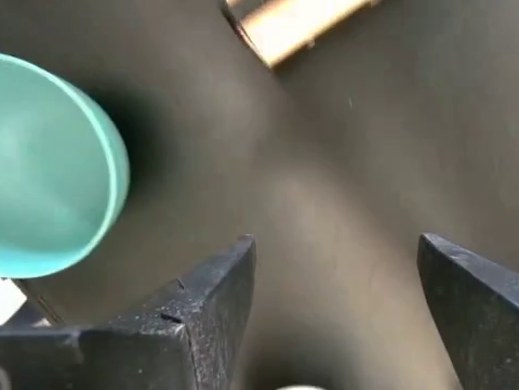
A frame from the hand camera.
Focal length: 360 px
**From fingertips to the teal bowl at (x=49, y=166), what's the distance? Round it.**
11 inches

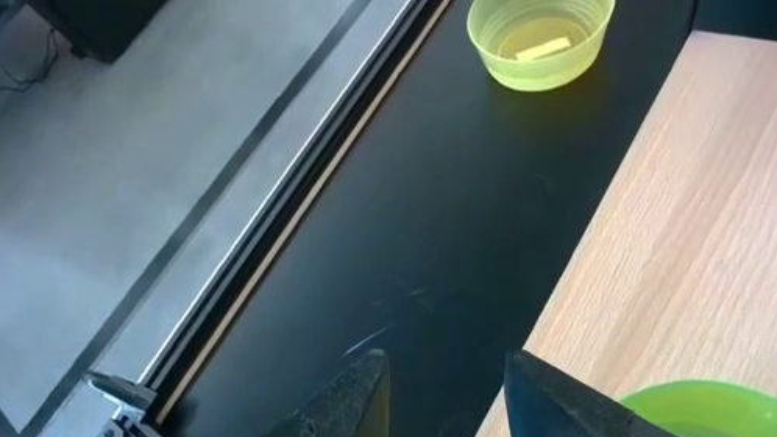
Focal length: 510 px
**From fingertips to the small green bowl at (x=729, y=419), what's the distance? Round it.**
8 inches

